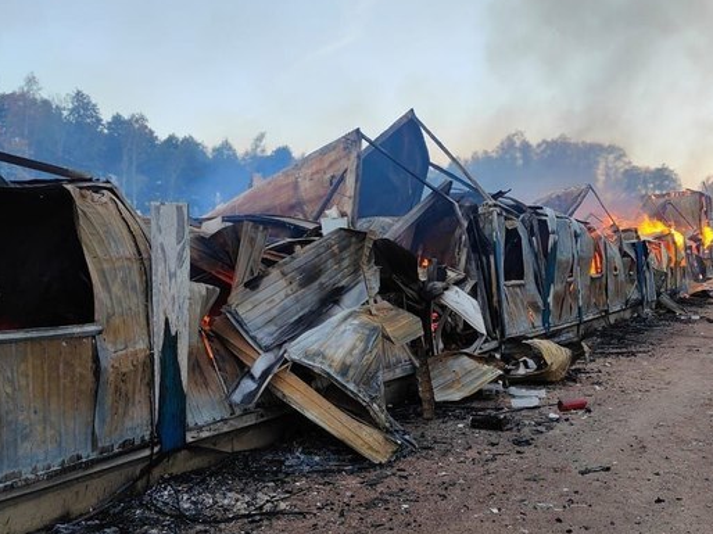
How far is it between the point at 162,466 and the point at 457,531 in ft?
8.37

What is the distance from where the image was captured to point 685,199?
3454 cm

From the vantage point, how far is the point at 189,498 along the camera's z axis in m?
4.82

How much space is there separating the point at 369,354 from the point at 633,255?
16645 mm

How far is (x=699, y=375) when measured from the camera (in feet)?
31.2

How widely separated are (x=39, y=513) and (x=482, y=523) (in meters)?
3.14

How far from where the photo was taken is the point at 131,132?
60.3 meters

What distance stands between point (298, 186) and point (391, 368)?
4984mm

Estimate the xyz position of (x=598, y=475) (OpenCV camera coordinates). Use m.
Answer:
(2.21, 1.89, 5.14)

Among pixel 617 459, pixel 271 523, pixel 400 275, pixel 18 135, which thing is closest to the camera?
pixel 271 523

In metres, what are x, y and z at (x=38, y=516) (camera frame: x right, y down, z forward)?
(-2.19, 1.72, 4.25)

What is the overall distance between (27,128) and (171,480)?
5976 centimetres

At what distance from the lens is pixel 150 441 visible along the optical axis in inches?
193

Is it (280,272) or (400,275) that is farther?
(400,275)

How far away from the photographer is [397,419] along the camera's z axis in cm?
743

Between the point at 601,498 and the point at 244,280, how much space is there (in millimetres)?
3905

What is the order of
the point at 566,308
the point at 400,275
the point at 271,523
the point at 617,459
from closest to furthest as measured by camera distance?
the point at 271,523
the point at 617,459
the point at 400,275
the point at 566,308

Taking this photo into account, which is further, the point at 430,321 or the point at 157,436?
the point at 430,321

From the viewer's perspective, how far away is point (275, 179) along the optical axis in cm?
1183

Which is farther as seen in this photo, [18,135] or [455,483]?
[18,135]

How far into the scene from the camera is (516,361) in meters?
9.83

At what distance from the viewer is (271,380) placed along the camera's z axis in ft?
19.0

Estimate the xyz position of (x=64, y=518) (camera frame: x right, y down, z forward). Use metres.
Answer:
(-2.09, 1.80, 4.41)
